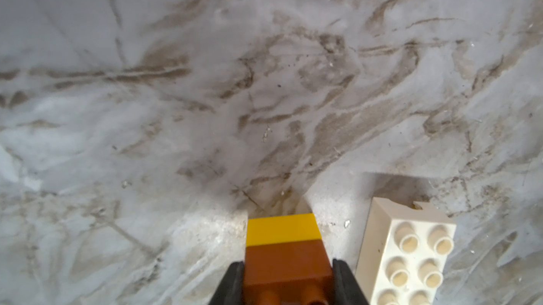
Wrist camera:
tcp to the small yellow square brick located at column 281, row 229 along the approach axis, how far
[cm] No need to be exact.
Roughly 2 centimeters.
